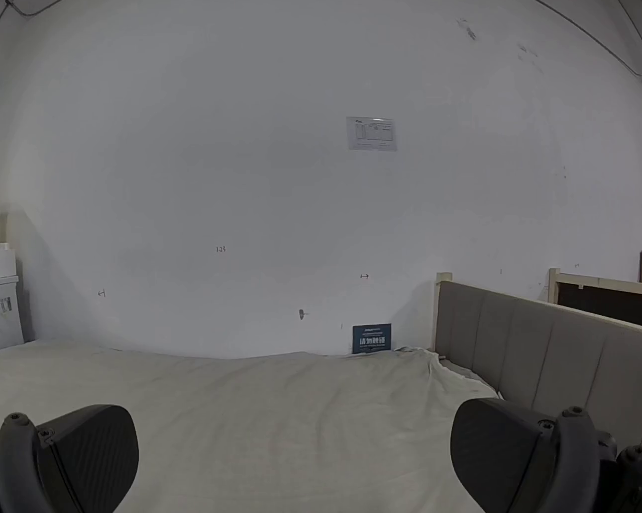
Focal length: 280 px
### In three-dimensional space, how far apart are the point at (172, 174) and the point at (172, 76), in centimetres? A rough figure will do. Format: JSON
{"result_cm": 54}

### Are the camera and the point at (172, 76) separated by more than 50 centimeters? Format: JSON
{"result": true}

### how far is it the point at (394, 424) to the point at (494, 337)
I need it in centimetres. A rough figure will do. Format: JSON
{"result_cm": 39}

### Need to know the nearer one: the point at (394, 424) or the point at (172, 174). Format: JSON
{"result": "point at (394, 424)"}

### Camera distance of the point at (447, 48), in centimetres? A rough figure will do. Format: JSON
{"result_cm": 122}

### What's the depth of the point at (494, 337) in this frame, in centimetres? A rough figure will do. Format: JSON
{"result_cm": 72}

